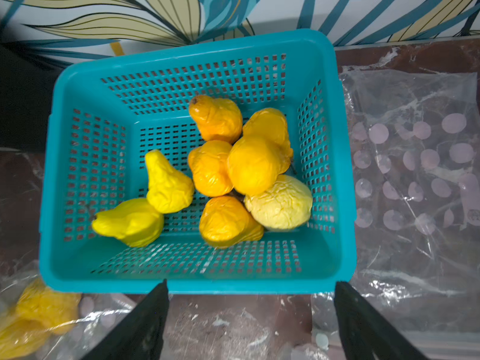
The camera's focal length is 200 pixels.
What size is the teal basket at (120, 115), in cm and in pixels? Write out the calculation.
Real size ≈ 36.1 cm
Edges: (45, 164), (350, 161)
Size in the image = √((350 − 45)² + (164 − 161)²) = 305 px
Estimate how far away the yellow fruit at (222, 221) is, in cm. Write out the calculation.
Real size ≈ 6.9 cm
Edges: (199, 227), (250, 215)
Size in the image = √((250 − 199)² + (227 − 215)²) = 52 px
Distance = focal length × real size / size in the image = 200 × 6.9 / 52 = 26.5 cm
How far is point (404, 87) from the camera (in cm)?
30.9
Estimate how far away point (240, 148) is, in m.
0.232
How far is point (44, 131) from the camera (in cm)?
37.4
